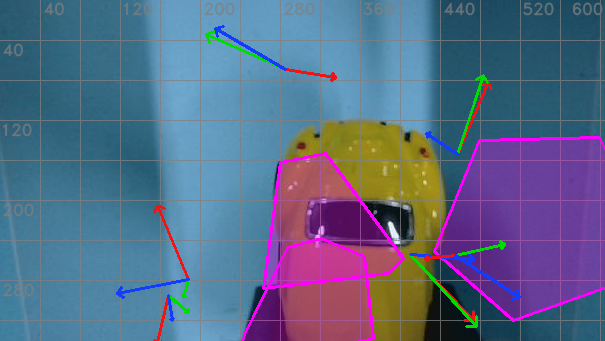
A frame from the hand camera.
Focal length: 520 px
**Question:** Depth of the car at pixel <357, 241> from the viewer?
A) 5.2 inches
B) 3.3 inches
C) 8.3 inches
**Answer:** A

